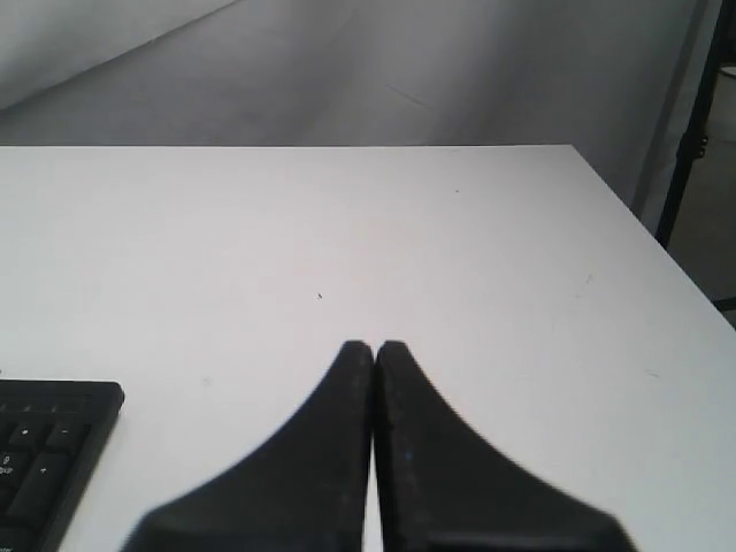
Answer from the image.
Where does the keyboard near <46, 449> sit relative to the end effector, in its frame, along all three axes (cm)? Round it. The move is 16 cm to the left, 11 cm down and 13 cm forward.
